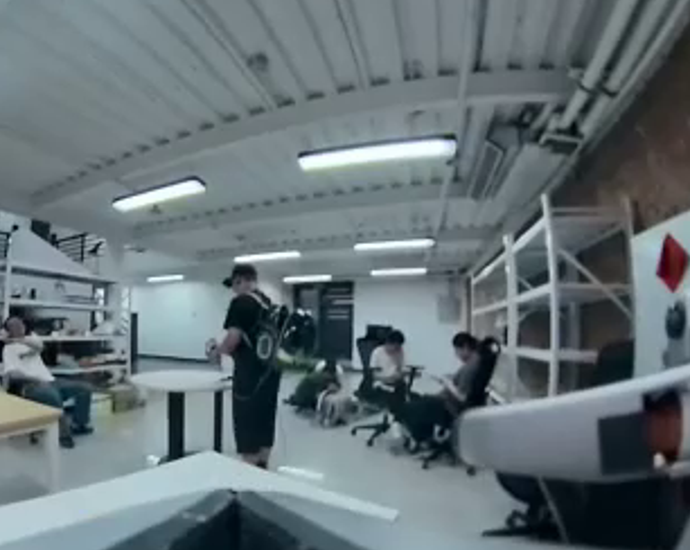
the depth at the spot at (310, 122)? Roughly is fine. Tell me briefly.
Roughly 2.4 metres.

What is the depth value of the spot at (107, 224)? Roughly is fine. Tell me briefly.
The spot at (107, 224) sits about 3.6 metres away.

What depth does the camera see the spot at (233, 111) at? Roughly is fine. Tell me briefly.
Roughly 2.4 metres.

